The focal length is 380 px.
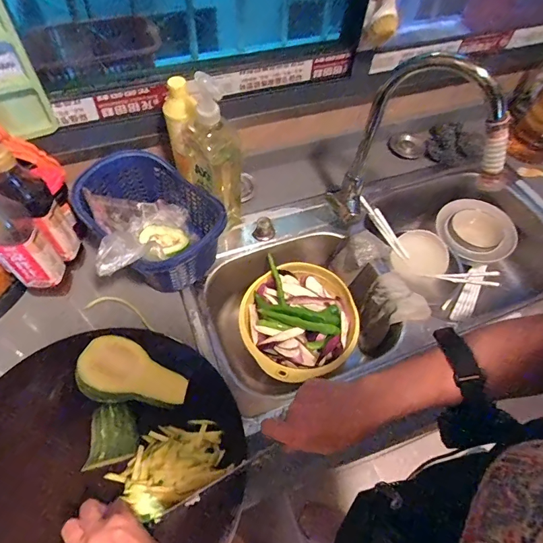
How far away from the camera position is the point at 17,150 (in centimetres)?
59.9

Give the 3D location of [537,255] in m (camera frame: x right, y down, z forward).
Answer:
(0.567, -0.034, 0.819)

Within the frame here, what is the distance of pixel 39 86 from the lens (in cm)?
57.0

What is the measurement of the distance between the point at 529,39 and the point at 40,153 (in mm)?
1012

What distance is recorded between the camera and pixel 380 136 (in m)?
0.865

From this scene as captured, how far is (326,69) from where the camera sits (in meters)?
0.718

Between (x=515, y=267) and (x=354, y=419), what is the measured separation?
2.109 ft

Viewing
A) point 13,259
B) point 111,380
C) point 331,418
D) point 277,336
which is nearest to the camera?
point 331,418

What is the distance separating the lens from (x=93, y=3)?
703 mm

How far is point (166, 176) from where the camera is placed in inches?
27.68

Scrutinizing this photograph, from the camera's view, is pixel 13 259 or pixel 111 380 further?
pixel 13 259

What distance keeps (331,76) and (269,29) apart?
0.232 metres

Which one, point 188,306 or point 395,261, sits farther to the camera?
point 395,261

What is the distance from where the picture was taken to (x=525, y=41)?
33.00 inches

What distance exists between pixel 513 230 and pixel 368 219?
319 mm

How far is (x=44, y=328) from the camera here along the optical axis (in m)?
0.804

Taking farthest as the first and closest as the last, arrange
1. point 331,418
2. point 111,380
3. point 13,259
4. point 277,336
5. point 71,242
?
point 277,336 > point 71,242 > point 13,259 > point 111,380 > point 331,418

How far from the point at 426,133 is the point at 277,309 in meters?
0.516

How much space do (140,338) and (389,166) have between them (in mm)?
622

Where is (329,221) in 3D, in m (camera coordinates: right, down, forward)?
(0.121, -0.103, 0.800)

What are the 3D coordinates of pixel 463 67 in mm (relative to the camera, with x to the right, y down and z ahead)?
(255, -271, 510)

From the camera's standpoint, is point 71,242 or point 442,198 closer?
point 71,242

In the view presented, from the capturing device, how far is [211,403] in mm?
574
